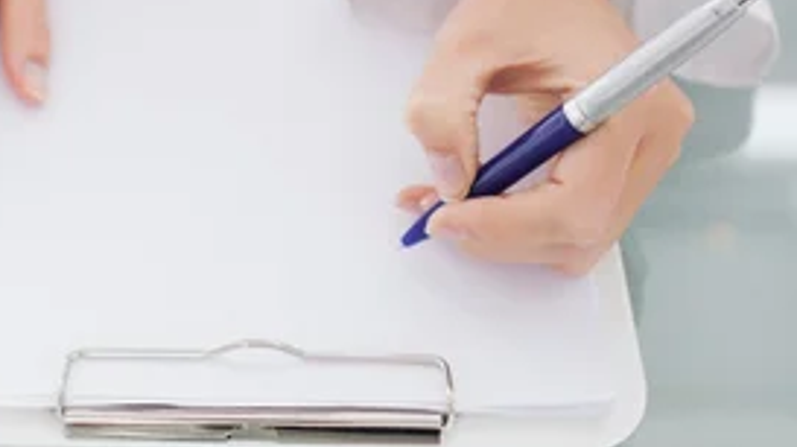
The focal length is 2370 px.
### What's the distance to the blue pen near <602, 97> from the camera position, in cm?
Roughly 71.5 cm from the viewpoint.

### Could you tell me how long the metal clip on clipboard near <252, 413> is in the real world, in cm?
close to 11.5 cm

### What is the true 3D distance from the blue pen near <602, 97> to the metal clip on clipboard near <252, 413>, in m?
I'd say 0.142 m.

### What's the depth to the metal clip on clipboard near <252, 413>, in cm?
68.8 cm, roughly.

